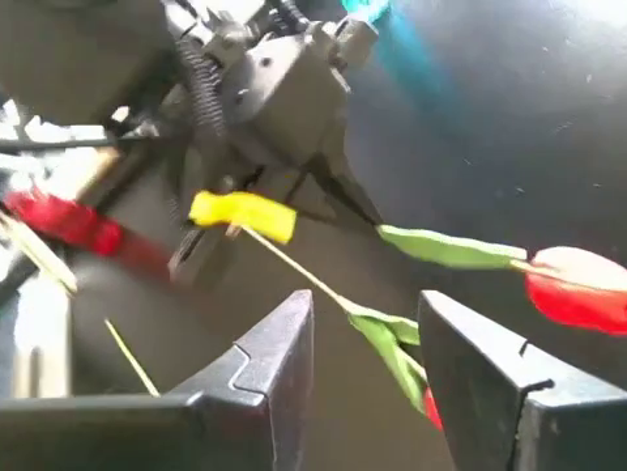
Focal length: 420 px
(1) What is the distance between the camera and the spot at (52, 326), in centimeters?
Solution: ~62.6 centimeters
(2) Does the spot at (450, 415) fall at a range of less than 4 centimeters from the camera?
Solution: no
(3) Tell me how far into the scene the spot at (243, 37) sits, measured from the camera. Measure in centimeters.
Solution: ~21.8 centimeters
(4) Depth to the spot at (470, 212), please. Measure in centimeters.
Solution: ~32.5 centimeters
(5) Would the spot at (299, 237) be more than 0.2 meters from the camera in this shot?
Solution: yes
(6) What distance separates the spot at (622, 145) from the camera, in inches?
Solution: ~11.0 inches
